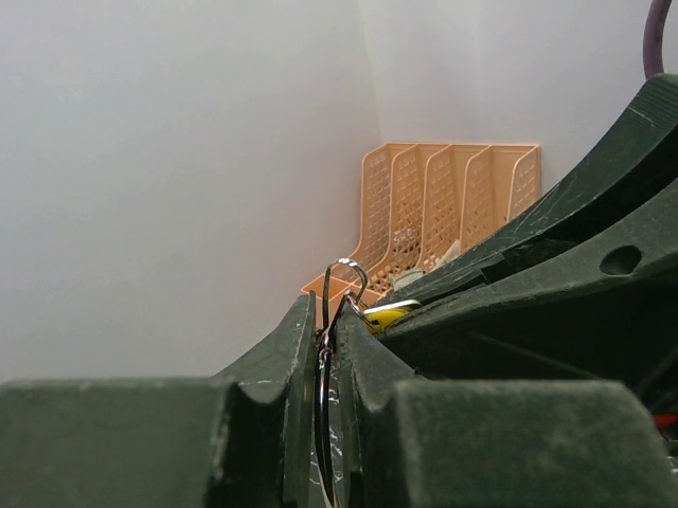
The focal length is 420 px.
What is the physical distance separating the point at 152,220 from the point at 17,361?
0.819 ft

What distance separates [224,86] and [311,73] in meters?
0.18

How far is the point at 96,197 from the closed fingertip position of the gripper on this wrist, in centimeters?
53.1

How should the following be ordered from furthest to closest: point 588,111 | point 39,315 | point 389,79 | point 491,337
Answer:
point 389,79 > point 588,111 > point 39,315 > point 491,337

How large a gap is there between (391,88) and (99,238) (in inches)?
23.49

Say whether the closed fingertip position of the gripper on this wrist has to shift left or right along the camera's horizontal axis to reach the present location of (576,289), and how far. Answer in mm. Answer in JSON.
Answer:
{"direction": "right", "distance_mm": 66}

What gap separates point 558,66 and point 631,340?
62.2 centimetres

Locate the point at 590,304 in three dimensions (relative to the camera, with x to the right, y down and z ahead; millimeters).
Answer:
(71, 13, 112)

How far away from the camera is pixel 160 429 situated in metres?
0.03

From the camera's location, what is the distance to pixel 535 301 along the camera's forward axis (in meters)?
0.11

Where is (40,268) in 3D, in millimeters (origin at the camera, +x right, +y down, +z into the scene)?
(-376, 15, 531)

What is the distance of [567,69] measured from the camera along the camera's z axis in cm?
59.2

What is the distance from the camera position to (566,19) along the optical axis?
1.853 feet

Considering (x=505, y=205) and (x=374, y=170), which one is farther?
(x=374, y=170)

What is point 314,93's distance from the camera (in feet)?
2.52

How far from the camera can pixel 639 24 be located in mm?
515

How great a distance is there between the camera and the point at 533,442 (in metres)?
0.03

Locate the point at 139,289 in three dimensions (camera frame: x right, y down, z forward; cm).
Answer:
(-28.9, 4.9, 62.2)

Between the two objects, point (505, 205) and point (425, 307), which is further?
point (505, 205)

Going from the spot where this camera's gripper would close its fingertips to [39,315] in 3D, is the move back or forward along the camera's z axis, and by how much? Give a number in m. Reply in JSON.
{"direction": "forward", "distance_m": 0.388}

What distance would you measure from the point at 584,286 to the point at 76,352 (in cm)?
64.0

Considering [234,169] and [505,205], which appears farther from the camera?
[505,205]

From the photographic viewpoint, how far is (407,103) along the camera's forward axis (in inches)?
32.11

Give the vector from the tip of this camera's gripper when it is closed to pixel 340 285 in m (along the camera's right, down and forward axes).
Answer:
(0.020, 0.036, 0.658)

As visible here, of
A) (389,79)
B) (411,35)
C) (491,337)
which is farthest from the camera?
(389,79)

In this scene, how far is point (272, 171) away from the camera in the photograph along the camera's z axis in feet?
2.45

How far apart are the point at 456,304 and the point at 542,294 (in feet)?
0.08
